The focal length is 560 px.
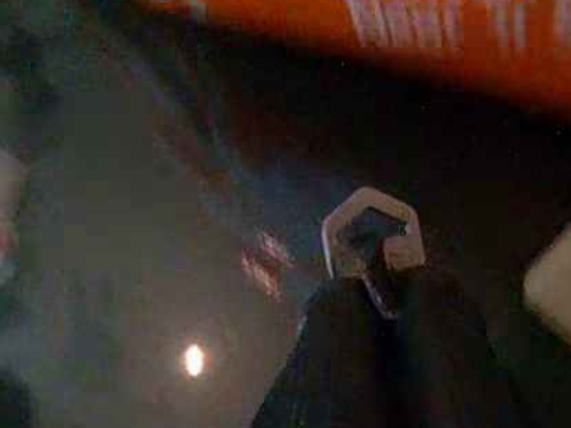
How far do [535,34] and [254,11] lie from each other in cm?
9.0

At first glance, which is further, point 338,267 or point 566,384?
point 566,384

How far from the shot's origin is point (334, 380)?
0.065m

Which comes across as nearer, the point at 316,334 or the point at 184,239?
the point at 316,334

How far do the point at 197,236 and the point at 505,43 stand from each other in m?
0.098

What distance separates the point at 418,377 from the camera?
65 mm

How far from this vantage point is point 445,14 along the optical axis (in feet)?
0.470

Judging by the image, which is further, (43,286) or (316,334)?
(43,286)

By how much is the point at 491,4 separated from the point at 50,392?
14.6 centimetres

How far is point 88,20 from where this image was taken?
215 millimetres

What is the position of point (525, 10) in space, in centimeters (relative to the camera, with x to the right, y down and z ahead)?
(5.6, -4.7, 12.9)

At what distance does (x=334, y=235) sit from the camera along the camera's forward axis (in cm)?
10.6

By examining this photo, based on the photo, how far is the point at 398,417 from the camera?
0.211 ft

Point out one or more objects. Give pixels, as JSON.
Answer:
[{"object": "small white hexagonal ring", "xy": [374, 232]}]

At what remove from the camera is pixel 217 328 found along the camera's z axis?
0.150m

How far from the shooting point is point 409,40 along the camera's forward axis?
159mm

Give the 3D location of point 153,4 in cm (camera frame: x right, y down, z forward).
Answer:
(-4.8, -7.6, 21.2)
